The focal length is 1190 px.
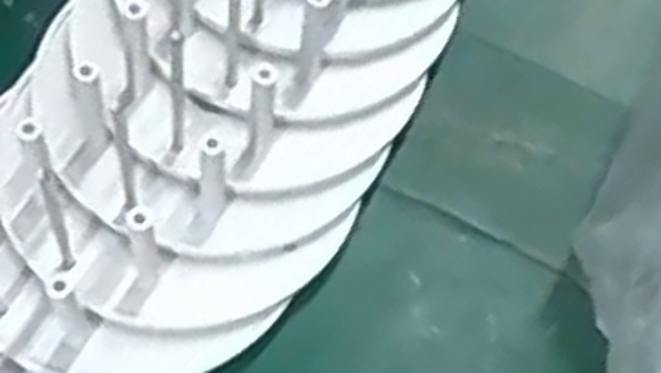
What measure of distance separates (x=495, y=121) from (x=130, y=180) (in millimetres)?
68

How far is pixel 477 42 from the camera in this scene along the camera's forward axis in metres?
0.231

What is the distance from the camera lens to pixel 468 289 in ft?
0.709

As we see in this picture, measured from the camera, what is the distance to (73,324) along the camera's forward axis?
20.5 centimetres

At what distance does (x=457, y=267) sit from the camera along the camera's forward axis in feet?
0.714

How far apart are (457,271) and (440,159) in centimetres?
2.2

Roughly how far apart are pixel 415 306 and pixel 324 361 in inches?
0.75

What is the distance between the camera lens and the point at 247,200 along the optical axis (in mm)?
208

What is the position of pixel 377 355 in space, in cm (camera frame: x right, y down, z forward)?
(0.8, 3.0, 21.4)

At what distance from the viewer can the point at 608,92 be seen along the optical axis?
8.86 inches

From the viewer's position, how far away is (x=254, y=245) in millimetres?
209

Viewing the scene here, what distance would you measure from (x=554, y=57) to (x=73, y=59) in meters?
0.089

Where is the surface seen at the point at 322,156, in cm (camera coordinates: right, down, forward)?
(-0.1, -0.5, 21.2)

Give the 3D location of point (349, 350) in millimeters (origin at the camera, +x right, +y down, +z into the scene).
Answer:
(4, 29, 215)

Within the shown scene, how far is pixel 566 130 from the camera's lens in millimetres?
224

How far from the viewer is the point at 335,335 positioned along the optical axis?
215 millimetres

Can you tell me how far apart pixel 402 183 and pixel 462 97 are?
0.021m
